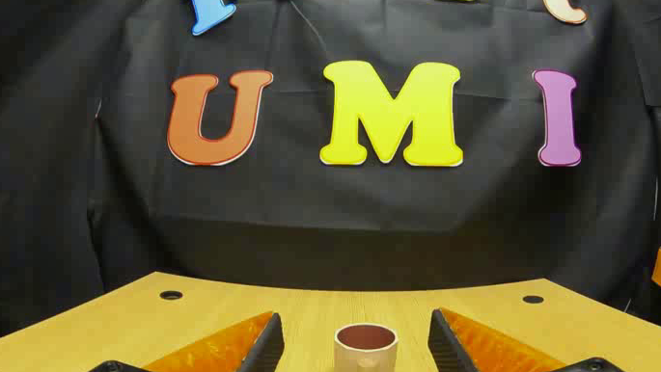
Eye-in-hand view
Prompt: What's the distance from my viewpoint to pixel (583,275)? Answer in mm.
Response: 616 millimetres.

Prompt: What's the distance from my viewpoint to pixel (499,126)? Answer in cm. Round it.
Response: 66 centimetres.

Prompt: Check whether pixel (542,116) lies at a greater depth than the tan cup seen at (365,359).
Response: Yes.

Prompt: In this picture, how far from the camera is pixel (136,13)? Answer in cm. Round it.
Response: 74 centimetres.

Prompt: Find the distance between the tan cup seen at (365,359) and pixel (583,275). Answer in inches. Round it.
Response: 30 inches.

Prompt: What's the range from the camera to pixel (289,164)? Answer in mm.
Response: 701 millimetres.

